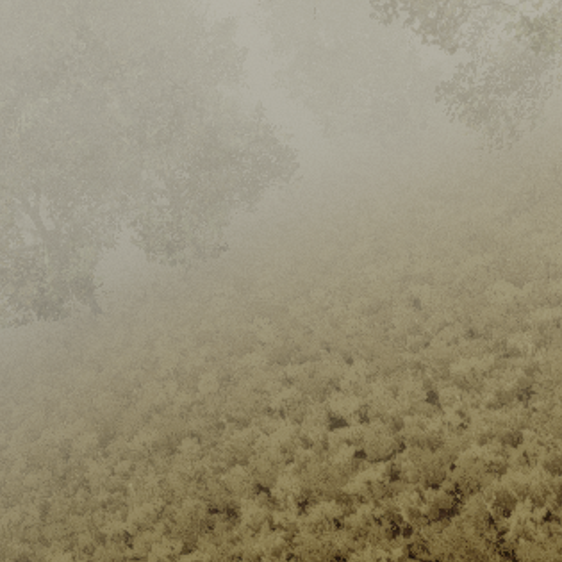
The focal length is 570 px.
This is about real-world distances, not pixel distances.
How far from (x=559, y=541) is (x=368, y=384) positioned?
4.98m

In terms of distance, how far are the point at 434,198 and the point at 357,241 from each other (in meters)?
3.39

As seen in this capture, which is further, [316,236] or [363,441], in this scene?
[316,236]

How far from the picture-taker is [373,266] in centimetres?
1600

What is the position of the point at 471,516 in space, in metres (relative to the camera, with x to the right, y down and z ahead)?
(2.15, 2.65, 6.02)

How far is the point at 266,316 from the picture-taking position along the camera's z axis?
635 inches

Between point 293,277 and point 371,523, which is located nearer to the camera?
point 371,523

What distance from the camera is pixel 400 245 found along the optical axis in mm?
16244

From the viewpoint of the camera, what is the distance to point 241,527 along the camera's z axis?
7463mm

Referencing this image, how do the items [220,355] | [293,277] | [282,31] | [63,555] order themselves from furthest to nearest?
[282,31], [293,277], [220,355], [63,555]

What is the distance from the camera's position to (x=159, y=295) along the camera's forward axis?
2604 cm

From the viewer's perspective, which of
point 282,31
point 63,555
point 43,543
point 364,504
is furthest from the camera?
point 282,31

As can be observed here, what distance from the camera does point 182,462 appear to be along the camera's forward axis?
9491 millimetres

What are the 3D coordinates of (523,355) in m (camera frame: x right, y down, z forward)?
(3.75, 1.20, 8.73)

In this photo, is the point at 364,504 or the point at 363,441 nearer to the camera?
the point at 364,504

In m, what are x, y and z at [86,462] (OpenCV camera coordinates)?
(-4.15, 3.91, 11.68)

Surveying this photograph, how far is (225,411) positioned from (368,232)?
1012 centimetres

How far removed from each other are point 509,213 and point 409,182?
933 centimetres

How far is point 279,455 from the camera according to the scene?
8723 millimetres

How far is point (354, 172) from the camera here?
3422 cm

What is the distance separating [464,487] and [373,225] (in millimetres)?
13791

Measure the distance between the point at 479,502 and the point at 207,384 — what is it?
724 centimetres
